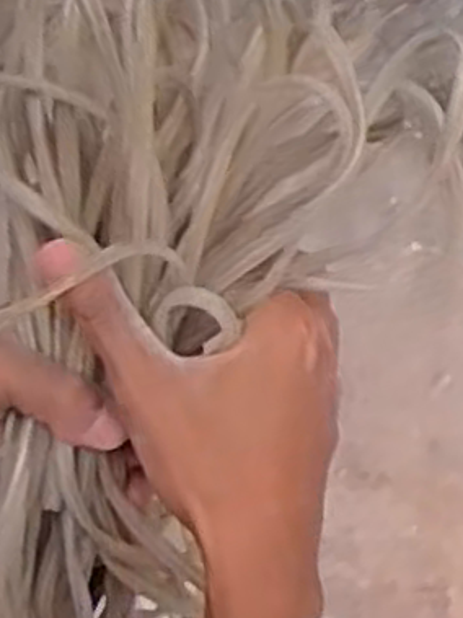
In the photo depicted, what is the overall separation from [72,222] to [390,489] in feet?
4.430

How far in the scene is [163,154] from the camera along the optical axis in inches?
18.31

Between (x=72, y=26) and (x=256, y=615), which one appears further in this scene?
(x=72, y=26)

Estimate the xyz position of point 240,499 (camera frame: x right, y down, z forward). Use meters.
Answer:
(0.003, 0.069, 0.409)

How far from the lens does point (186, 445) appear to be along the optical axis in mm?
416

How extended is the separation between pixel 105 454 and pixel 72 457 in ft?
0.044

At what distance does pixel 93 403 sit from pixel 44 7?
0.155 metres

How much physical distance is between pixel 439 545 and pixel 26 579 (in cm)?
128.3

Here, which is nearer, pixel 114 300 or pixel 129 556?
pixel 114 300

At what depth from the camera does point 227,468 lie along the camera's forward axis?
1.353 ft

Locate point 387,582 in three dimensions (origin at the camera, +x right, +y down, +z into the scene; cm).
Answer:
(22.9, 40.2, 164.6)

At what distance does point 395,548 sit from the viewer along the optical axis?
167.5 cm

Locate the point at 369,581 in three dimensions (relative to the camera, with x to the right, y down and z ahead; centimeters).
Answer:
(20.3, 40.1, 165.1)

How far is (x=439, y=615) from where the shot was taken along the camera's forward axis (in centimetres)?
163.2

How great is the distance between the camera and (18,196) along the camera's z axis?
1.432 ft

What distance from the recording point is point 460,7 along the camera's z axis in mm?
2002

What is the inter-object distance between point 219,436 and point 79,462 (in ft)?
0.236

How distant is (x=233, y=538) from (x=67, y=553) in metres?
0.102

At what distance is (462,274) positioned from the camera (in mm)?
1790

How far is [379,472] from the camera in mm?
1729
